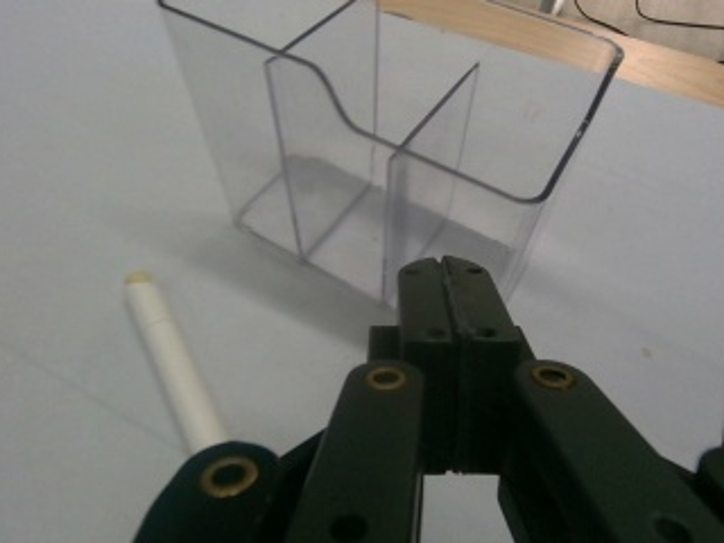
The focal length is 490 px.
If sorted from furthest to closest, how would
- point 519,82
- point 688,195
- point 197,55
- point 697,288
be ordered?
point 688,195
point 697,288
point 519,82
point 197,55

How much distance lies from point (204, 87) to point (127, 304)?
9.5 cm

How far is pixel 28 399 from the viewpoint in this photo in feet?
0.60

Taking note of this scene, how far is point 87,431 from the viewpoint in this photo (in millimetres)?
176

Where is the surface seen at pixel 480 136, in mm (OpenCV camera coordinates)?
(51, -58, 209)

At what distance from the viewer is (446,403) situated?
7.9 centimetres

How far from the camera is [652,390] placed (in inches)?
7.10

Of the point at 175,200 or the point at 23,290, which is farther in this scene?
the point at 175,200

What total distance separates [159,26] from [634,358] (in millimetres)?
341

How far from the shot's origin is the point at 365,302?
205mm

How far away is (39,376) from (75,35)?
0.788ft

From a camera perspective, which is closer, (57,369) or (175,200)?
(57,369)

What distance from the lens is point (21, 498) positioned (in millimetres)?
164

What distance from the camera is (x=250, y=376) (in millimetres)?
186

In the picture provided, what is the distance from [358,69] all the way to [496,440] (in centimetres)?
17.2

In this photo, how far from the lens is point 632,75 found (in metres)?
0.34

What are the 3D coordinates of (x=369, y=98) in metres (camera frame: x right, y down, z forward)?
(0.004, -0.081, 0.229)
